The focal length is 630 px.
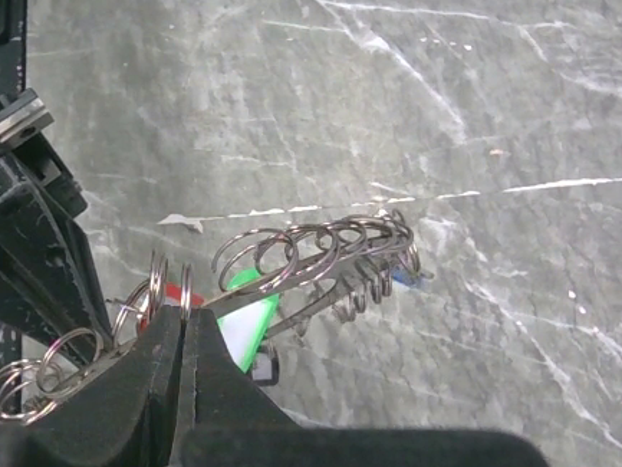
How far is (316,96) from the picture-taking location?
1.444 feet

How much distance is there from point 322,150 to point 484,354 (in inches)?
6.53

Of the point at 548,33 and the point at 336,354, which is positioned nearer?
the point at 336,354

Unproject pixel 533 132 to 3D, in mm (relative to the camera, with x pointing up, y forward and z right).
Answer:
(64, 428, 140)

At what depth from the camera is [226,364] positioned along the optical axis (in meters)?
0.103

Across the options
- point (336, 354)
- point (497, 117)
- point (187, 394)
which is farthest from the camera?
point (497, 117)

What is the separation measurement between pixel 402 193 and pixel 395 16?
0.127 metres

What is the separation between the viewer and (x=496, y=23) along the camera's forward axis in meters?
0.445

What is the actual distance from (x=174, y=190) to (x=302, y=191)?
89mm

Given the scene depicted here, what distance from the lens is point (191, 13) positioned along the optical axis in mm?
458

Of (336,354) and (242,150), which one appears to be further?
(242,150)

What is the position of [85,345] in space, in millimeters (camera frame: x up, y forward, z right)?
(-45, 237, -90)

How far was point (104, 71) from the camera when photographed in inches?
17.82

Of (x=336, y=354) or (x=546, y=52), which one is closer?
(x=336, y=354)

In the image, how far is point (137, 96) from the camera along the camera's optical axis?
0.447m

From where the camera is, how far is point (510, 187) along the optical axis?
0.421 metres

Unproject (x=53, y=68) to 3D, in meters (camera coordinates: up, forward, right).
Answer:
(0.127, 0.455, -0.197)

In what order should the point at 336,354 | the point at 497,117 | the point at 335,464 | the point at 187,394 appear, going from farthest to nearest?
the point at 497,117
the point at 336,354
the point at 187,394
the point at 335,464

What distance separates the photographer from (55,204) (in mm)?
225

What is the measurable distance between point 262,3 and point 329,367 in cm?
26.3

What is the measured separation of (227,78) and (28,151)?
0.773ft

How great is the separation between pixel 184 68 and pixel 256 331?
0.855ft

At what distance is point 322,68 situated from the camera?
1.457 ft
